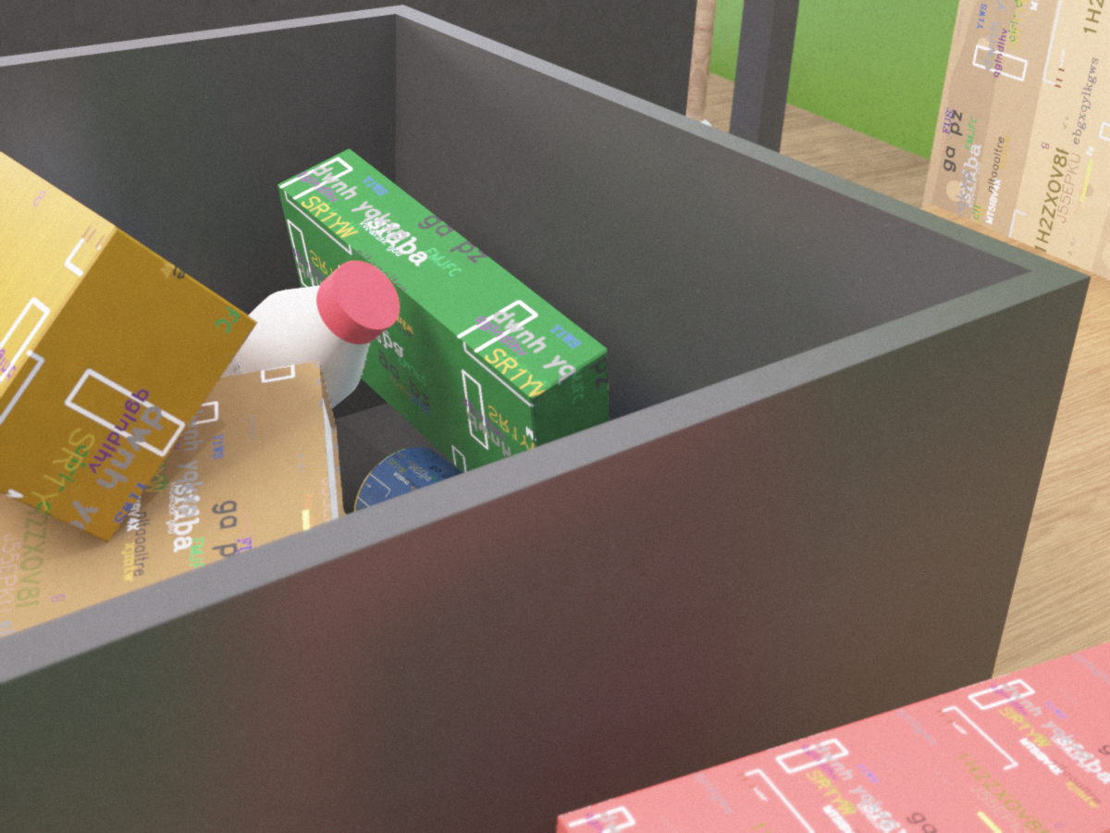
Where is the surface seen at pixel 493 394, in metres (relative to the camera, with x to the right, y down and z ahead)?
(-0.024, -0.009, 0.582)

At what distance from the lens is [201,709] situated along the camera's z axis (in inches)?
12.28

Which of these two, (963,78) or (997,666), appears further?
(963,78)

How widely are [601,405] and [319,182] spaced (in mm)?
170

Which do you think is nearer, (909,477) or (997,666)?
(909,477)

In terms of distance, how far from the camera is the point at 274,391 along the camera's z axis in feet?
1.777

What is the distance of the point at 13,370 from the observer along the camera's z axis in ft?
1.479

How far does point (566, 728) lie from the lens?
0.399 m

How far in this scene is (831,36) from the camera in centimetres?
363.6

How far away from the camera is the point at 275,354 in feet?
1.907

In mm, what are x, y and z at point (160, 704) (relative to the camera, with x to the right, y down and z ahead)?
(-81, 59, 304)

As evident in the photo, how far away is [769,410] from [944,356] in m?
0.077

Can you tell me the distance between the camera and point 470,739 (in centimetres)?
37.4

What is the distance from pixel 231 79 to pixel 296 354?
17.9cm

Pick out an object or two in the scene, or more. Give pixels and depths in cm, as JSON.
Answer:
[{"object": "box", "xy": [450, 323], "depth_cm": 58.6}]

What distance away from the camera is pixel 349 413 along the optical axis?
2.682ft

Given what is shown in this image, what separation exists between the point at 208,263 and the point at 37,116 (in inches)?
4.48

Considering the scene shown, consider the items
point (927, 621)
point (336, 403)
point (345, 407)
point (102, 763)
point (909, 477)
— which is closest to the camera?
point (102, 763)
